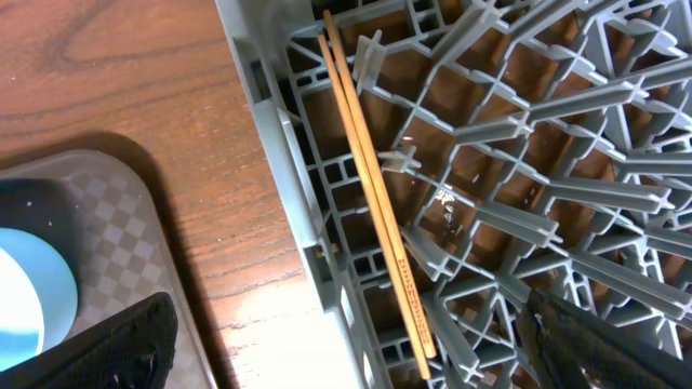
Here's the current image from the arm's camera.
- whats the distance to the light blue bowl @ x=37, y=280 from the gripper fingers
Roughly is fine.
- The gap between the jaw tips and the light blue bowl @ x=37, y=280 is about 0.23 m.
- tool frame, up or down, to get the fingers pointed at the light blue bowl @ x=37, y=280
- In the gripper's own frame, the vertical direction toward the light blue bowl @ x=37, y=280 is down.
